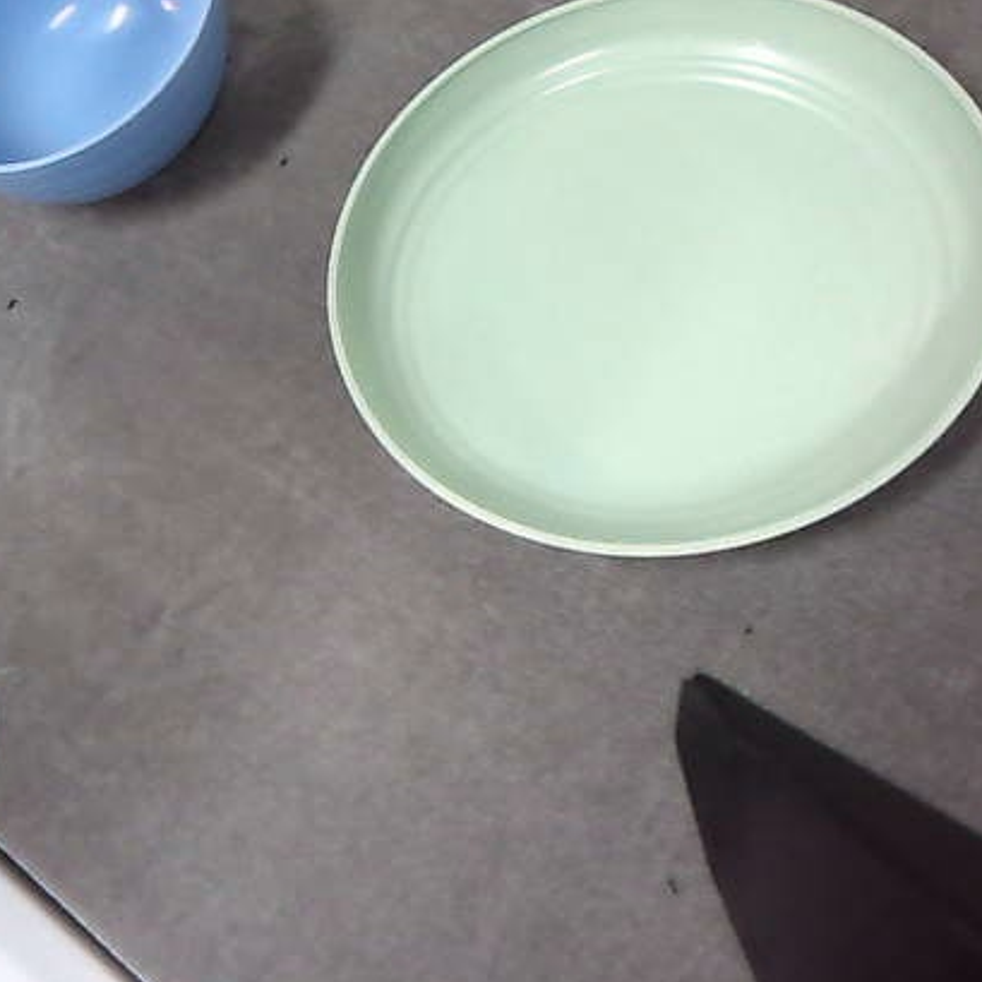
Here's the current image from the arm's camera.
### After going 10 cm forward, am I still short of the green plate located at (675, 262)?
yes

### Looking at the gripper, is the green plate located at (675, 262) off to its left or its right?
right

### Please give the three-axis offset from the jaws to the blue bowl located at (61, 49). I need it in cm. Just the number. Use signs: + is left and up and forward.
(11.6, 6.5, 39.0)

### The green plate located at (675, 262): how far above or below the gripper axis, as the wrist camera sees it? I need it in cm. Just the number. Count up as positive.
0.3

